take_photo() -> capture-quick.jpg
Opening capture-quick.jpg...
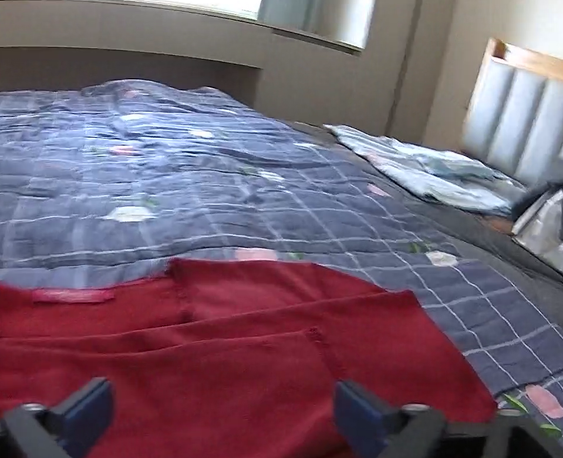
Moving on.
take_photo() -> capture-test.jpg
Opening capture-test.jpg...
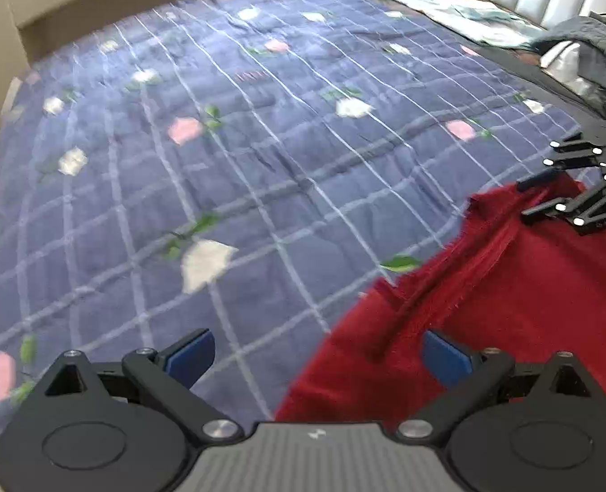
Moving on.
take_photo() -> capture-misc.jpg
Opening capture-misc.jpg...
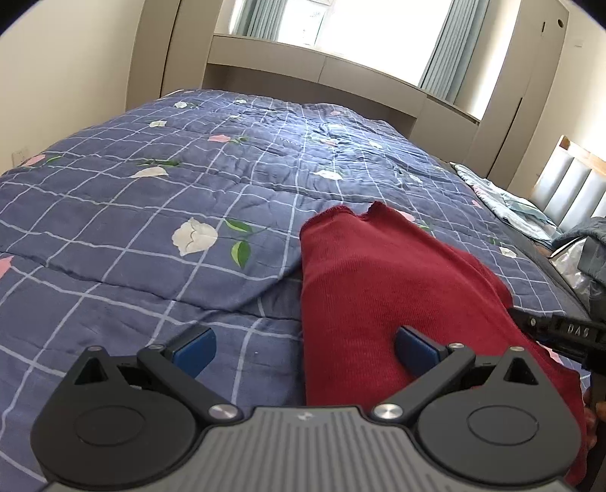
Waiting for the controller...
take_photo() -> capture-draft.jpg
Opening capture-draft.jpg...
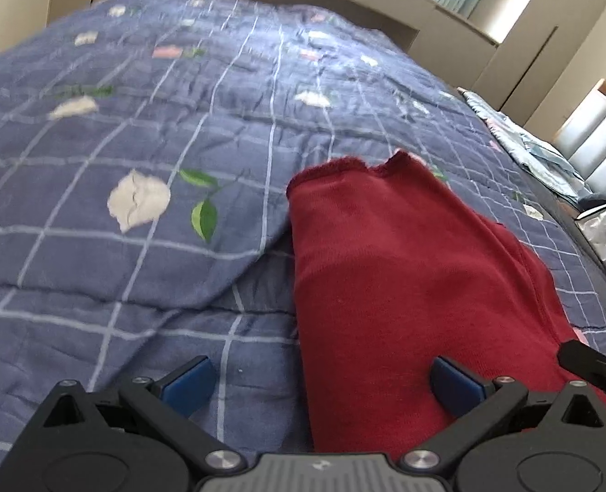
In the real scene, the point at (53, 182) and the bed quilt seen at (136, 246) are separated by 9.0 cm, point to point.
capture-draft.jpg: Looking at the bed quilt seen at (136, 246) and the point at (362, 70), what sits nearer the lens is the bed quilt seen at (136, 246).
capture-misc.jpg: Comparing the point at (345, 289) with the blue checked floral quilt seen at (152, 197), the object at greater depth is the blue checked floral quilt seen at (152, 197).
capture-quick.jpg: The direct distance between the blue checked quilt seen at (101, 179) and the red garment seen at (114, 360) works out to 36.9 cm.
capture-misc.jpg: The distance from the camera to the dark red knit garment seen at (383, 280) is 16.7 cm.
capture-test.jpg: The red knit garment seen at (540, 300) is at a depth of 24.3 cm.
